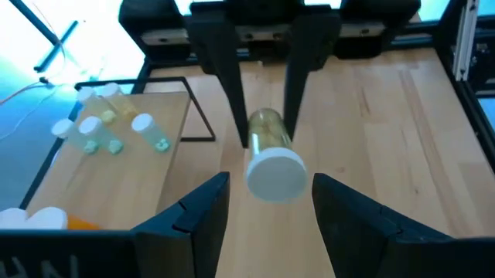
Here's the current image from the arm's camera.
Prompt: Would a student be correct in claiming the camera is closer to the small medicine bottle @ x=143, y=124 than to the white cap @ x=275, y=172?
Response: no

Prompt: Which would survive longer if the image were gradually cropped from the left: the small medicine bottle @ x=143, y=124 or the white cap @ x=275, y=172?
Response: the white cap

Prompt: If a sensor reports each object's distance from the lens in meters, which reading would be higher, the small medicine bottle @ x=143, y=124 or the white cap @ x=275, y=172?
Response: the small medicine bottle

Prompt: If the arm must approach the white cap @ x=275, y=172 from the side without crossing over the small medicine bottle @ x=143, y=124 in the image, should it come from the left or right?
Response: right

